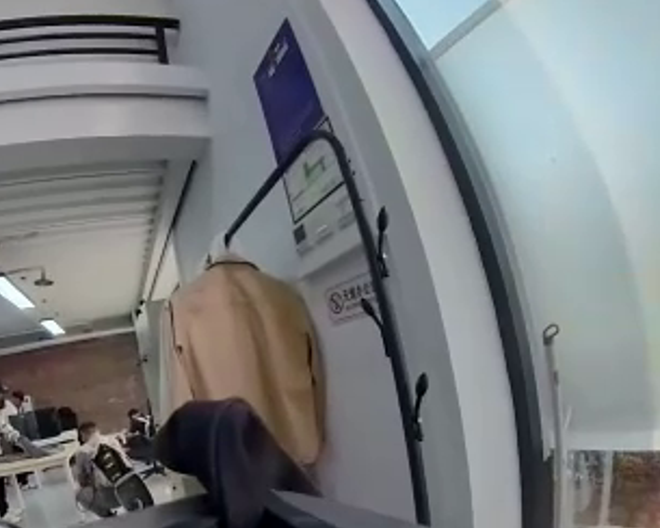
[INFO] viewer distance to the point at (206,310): 1.0 meters
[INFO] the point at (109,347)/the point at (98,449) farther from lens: The point at (109,347)
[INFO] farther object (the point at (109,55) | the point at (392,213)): The point at (109,55)
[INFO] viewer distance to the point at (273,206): 1.3 meters
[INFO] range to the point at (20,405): 3.3 meters
